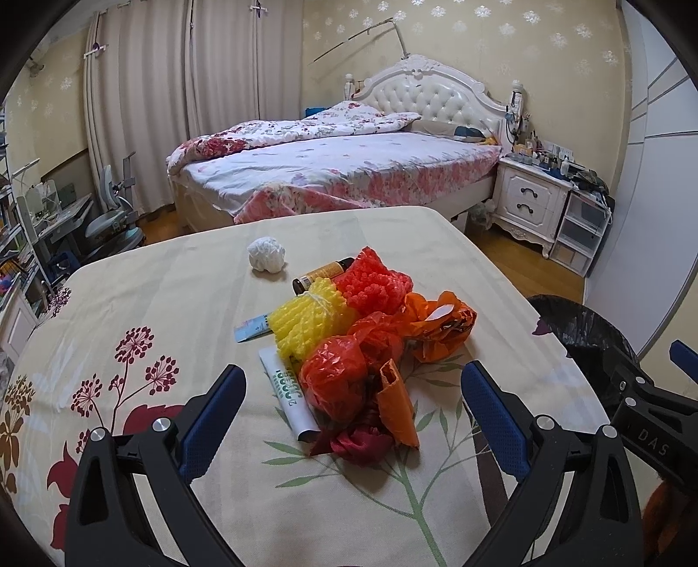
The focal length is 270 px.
From this vantage point, how far off is the surface at [182, 355]?
Answer:
about 0.209 m
So how far away from us is the surface at [326, 347] in this picture?
Answer:
about 0.151 m
What is the distance between the camera and the surface at [305, 233]?
Answer:
about 0.379 m
Which one's further back, the surface at [577, 226] or the surface at [444, 237]?
Answer:
the surface at [577, 226]
camera to the surface at [438, 248] longer than camera to the surface at [395, 471]?
Answer:
yes
From the surface at [326, 347], how far is the surface at [444, 237]?
Answer:
about 0.284 m
